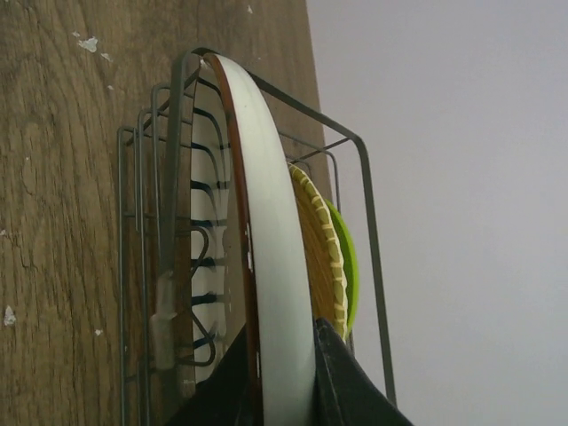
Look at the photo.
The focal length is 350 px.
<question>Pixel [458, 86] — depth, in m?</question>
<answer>About 0.443m</answer>
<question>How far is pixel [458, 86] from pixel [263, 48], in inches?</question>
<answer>About 10.2in</answer>
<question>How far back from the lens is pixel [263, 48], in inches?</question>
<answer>About 17.8in</answer>
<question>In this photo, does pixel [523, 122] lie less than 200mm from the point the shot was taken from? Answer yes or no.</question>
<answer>No</answer>
